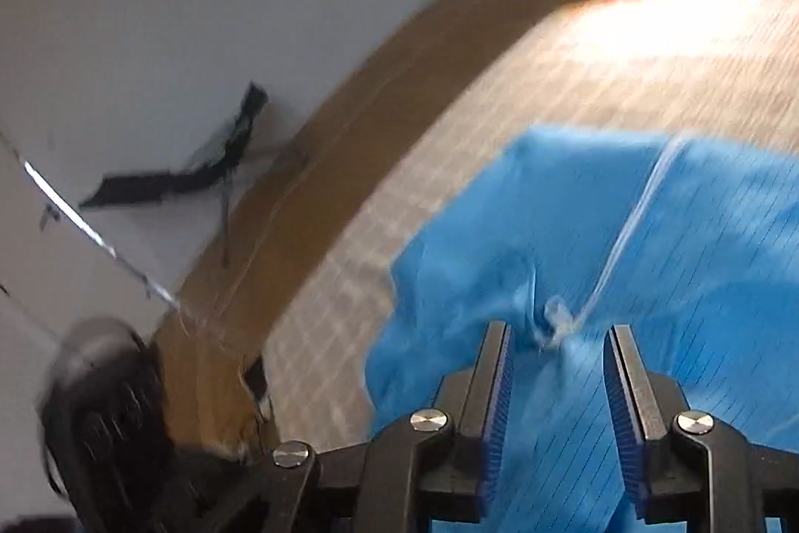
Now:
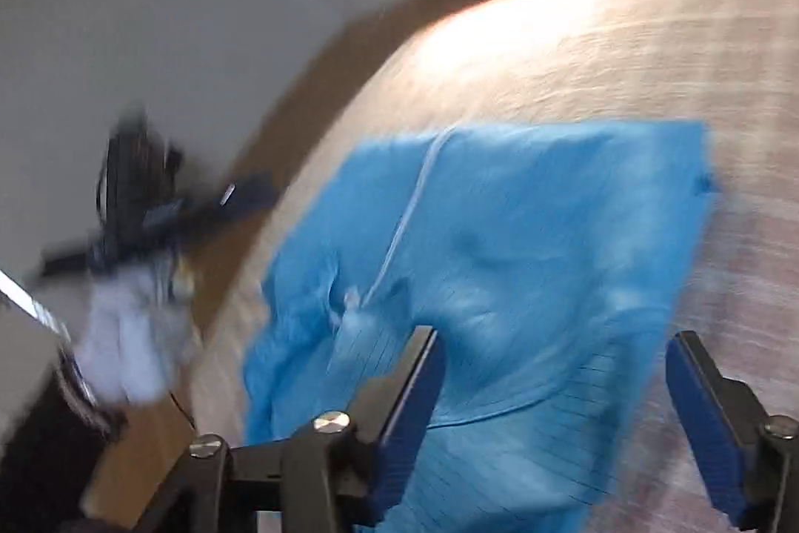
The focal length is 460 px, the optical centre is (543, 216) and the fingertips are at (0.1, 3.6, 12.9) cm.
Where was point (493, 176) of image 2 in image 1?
[750, 203]
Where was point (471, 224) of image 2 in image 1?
[725, 252]
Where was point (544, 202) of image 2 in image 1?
out of view
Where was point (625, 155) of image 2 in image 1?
out of view
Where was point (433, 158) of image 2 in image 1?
[665, 168]
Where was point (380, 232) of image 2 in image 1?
[588, 239]
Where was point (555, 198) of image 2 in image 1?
out of view
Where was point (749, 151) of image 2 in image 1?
out of view
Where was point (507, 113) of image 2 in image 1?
[718, 129]
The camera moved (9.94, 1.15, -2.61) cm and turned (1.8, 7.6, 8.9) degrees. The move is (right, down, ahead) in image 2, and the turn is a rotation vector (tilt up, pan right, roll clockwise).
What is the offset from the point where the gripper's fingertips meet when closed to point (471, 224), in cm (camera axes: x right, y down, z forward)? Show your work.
In image 1: (725, 252)
Lens distortion: small
Without the rotation = (725, 252) rotated by (-1.8, -7.6, -8.9) degrees = (662, 242)
Disparity in x = 662 - 471 = 191 px
Pixels from centre = 662 - 543 = 119 px
Depth = (focal length × move right - pixels from centre × move ahead) / disparity = (460 × 9.94 - 119 × (-2.61)) / 191 = (4572.4 - (-310.59)) / 191 = 4882.99 / 191 = 25.6 cm
Right of the camera = (x - centre x) × depth / focal length = (471 - 543) × 25.6 / 460 = -4.0 cm
Down from the camera = (y - centre y) × depth / focal length = (224 - 216) × 25.6 / 460 = 0.4 cm
Offset = (right, down, depth) - fingertips = (-4.0, 0.4, 25.6) - (0.1, 3.6, 12.9) = (-4.1, -3.2, 12.7) cm
Is that point where the fingertips would close? no
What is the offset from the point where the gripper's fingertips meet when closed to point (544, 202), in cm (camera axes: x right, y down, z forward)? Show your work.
In image 1: out of view, so can't triangulate
Depth by eye ≈ 22.9 cm
Right of the camera = (x - centre x) × depth / focal length = (544 - 543) × 22.9 / 460 = 0.0 cm
Down from the camera = (y - centre y) × depth / focal length = (202 - 216) × 22.9 / 460 = -0.7 cm
Offset = (right, down, depth) - fingertips = (0.0, -0.7, 22.9) - (0.1, 3.6, 12.9) = (-0.1, -4.3, 10.0) cm
Is that point where the fingertips would close? no
